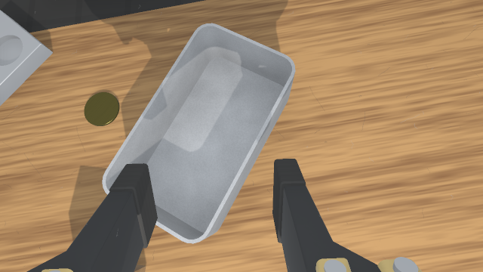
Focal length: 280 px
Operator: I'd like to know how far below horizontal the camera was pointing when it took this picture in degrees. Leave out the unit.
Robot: 75
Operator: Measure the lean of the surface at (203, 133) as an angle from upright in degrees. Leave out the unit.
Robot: 90
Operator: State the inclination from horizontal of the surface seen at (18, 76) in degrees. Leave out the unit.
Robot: 90
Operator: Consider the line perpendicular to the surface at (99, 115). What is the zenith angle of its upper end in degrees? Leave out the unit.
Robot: 0
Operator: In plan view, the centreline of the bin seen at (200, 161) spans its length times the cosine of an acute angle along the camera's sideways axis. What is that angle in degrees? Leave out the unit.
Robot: 61
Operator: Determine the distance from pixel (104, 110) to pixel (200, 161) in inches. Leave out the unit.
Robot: 3
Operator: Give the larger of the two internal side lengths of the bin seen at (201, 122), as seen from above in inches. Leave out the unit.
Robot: 4
